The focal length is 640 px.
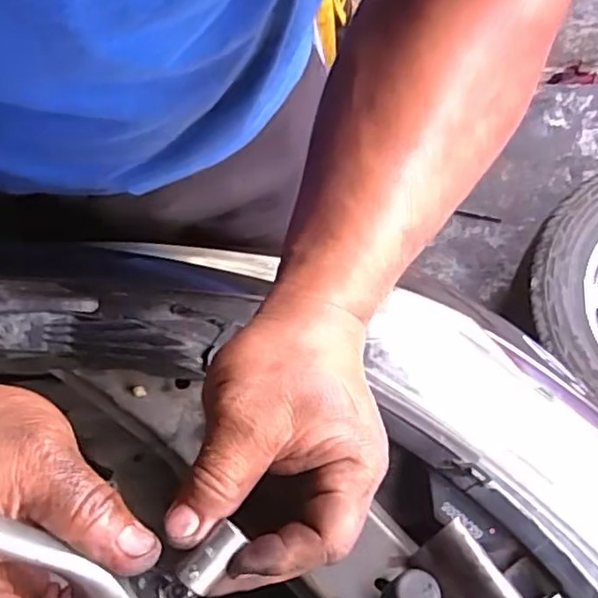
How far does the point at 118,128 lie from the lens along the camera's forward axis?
1.251 feet

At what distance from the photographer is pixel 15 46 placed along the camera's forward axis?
28.8 centimetres

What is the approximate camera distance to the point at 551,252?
4.558ft

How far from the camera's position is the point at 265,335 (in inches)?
10.70

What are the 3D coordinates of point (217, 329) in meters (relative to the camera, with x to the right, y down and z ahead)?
(-0.049, 0.024, 0.418)

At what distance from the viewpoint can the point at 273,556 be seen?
0.793 feet

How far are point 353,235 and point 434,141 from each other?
62 mm

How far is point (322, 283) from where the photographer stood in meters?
0.287

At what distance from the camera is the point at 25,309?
1.341 feet

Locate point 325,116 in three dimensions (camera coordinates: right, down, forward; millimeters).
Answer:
(16, -86, 343)

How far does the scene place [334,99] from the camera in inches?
13.24

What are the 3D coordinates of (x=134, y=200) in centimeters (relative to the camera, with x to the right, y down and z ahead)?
(-12.0, -6.6, 52.4)

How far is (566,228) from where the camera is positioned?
1.406 meters
